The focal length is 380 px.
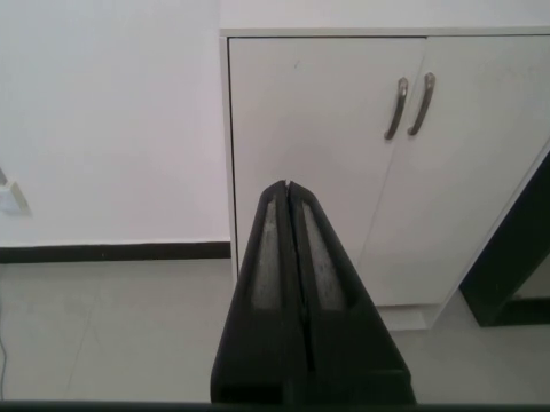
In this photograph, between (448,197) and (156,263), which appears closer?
(448,197)

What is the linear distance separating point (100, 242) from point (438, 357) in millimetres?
914

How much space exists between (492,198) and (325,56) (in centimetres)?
39.8

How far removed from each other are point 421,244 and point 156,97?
1.893 feet

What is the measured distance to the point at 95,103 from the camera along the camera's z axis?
72.8 cm

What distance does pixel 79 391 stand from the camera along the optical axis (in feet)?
2.646

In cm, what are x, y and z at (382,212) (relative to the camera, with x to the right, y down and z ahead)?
(17.6, 1.0, 63.2)

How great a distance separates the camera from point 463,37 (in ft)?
1.461

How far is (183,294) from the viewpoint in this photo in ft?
3.237

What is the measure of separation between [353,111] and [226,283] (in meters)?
0.666

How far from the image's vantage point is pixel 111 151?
2.642 feet

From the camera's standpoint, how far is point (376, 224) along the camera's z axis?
65.4cm

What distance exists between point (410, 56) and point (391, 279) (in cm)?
47.4

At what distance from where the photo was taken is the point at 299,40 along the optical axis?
41.7 cm

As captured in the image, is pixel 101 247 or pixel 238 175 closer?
pixel 238 175

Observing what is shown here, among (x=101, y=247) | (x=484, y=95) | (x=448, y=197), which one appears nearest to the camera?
(x=484, y=95)

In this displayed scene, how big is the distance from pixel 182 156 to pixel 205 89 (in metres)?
0.169

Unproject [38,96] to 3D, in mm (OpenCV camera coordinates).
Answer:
(-461, -213, 709)

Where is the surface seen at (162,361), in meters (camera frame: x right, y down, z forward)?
(-0.268, 0.366, 0.869)

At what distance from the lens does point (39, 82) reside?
69.0 cm

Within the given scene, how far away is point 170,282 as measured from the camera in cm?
100.7

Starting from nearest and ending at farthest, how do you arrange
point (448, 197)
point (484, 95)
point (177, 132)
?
1. point (484, 95)
2. point (448, 197)
3. point (177, 132)
